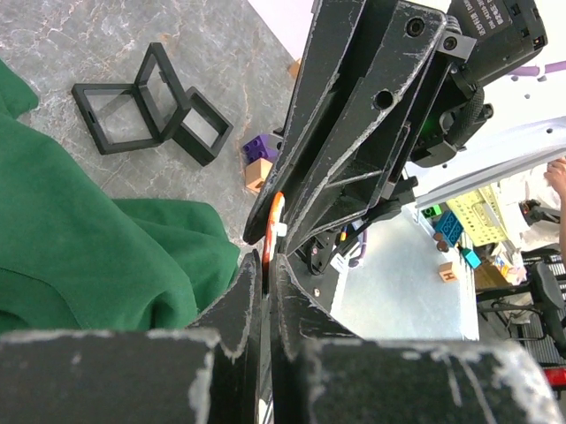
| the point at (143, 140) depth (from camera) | 380 millimeters |
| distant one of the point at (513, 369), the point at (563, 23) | The point at (563, 23) |
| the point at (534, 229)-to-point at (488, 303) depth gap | 1990 millimeters |
